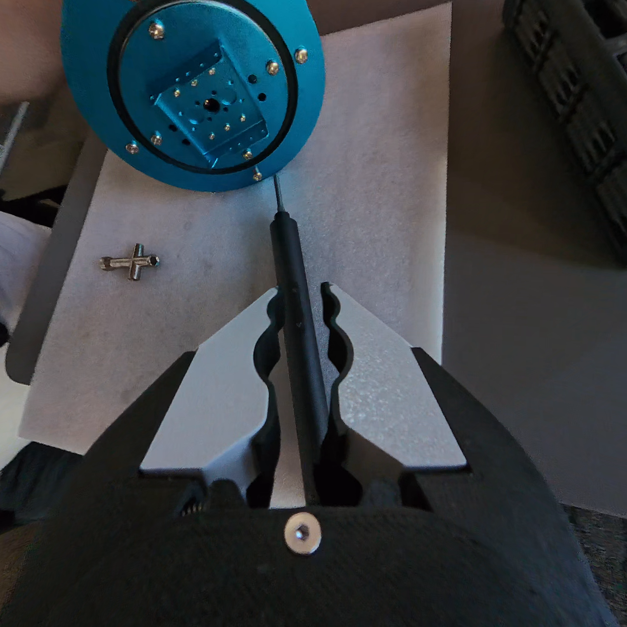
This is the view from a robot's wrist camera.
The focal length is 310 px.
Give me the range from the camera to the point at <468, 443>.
About 6.9 cm.

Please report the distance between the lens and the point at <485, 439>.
About 6.9 cm.

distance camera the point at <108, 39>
About 12.5 cm.

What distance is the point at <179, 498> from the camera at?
About 5.8 cm.

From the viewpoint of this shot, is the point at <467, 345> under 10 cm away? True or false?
False.

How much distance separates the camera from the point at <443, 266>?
About 16.0 cm.

